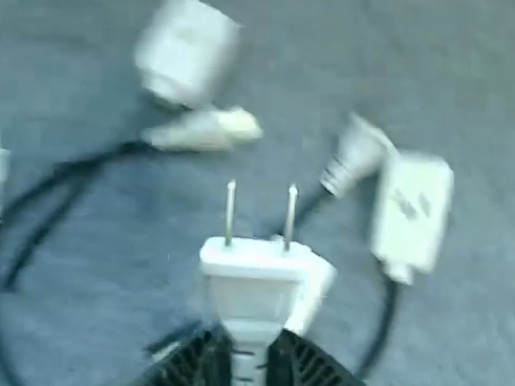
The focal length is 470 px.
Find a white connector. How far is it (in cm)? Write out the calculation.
Location: (187, 50)
Edge pixels: (146, 31), (223, 74)
Size in the image = sqrt((223 - 146)**2 + (74 - 31)**2) = 88 px
True size ~ 4.7 cm
Distance = focal length * true size / size in the image = 470 * 4.7 / 88 = 25.1 cm
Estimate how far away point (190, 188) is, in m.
0.242
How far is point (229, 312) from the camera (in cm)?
12.0
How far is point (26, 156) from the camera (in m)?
0.241
